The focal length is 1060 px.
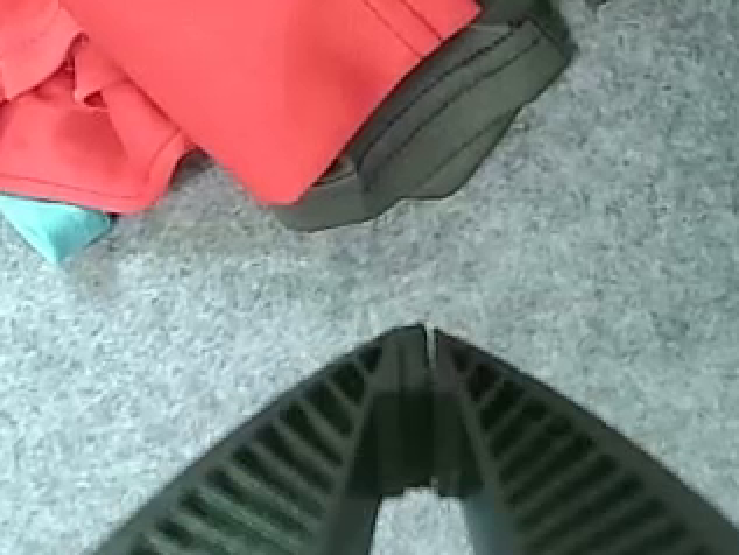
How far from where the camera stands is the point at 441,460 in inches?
4.95

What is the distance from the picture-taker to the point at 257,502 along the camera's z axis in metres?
0.105

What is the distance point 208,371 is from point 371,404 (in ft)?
0.468

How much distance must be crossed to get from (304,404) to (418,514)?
146 millimetres

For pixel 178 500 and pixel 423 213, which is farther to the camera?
pixel 423 213

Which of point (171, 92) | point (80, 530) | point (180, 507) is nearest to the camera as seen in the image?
point (180, 507)

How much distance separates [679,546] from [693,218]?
15.6 centimetres

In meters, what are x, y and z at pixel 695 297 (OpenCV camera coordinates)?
(0.075, 0.005, 0.241)

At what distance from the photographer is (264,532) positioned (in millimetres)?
101

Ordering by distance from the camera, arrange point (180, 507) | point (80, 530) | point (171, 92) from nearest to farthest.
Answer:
point (180, 507) < point (171, 92) < point (80, 530)

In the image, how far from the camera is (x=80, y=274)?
0.256 metres

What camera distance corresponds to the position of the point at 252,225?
0.250 m

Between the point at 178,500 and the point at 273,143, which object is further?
the point at 273,143

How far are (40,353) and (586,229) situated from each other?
0.432 feet

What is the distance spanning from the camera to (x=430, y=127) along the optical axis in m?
0.217

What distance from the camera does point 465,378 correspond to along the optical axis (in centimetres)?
12.6

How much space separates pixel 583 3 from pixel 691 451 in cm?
10.8

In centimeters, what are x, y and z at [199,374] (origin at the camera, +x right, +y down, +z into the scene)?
(-4.0, 2.2, 25.9)

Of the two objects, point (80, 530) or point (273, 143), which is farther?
point (80, 530)

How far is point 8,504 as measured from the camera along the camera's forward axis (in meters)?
0.272

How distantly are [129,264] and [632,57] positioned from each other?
0.126m

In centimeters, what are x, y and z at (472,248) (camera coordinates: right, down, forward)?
(2.4, -0.7, 24.5)

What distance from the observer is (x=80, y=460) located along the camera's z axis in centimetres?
26.8
